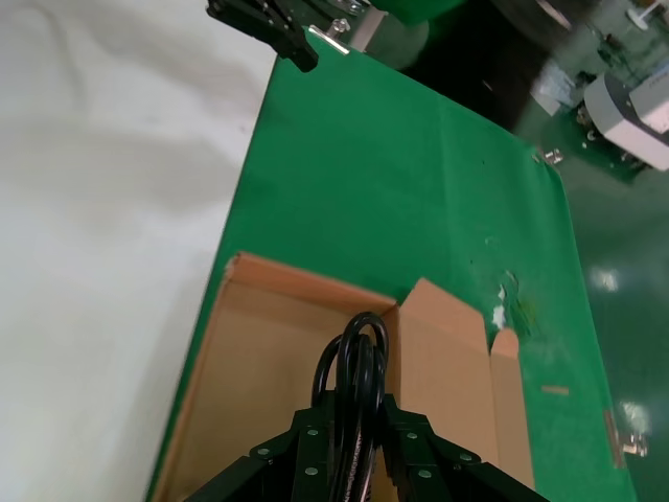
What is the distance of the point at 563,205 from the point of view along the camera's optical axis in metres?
0.767

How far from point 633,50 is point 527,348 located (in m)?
4.657

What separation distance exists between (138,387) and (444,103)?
66.7cm

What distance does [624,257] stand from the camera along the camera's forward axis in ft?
7.413

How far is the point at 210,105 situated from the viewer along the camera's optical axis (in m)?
0.500

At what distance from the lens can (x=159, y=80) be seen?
482mm

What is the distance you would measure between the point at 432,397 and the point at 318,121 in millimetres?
386

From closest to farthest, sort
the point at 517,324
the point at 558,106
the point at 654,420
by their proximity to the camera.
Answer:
the point at 517,324 → the point at 654,420 → the point at 558,106

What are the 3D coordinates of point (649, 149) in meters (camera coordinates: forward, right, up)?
(2.466, 1.907, 0.638)

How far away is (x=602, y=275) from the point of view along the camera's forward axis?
2.070 m

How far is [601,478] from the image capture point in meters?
0.512

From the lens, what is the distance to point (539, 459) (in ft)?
1.596

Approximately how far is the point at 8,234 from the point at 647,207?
10.796ft

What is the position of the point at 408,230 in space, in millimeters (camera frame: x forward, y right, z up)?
(560, 97, 32)

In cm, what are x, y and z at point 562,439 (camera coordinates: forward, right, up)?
(51.6, 28.8, -23.7)

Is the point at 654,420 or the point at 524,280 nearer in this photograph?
the point at 524,280

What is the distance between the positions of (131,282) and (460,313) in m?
0.365

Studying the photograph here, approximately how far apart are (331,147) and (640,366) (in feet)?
6.766

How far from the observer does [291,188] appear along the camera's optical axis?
19.72 inches

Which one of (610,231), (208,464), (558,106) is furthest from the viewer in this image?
(558,106)

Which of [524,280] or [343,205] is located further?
[524,280]

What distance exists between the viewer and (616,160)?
9.017 feet

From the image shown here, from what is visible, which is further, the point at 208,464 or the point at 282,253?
the point at 282,253
